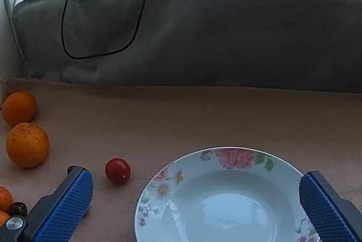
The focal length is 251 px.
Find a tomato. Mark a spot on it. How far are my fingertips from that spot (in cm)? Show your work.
Where the fingertips would meet: pixel (196, 169), depth ≈ 12.9 cm
Tomato: pixel (117, 170), depth ≈ 28.5 cm
Forward = object depth - fingertip depth = 28.5 - 12.9 = 15.6 cm
Right of the fingertips ≈ -9.4 cm
Down from the fingertips ≈ 4.9 cm
Straight-line distance = √(forward² + right² + down²) = √(15.6² + (-9.4)² + 4.9²) = 18.9 cm
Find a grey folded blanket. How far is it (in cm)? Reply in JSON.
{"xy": [233, 34], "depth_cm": 36.8}
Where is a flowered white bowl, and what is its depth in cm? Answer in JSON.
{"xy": [151, 209], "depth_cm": 23.5}
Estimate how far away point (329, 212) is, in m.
0.077
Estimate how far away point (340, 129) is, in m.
0.335
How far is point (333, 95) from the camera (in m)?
0.394
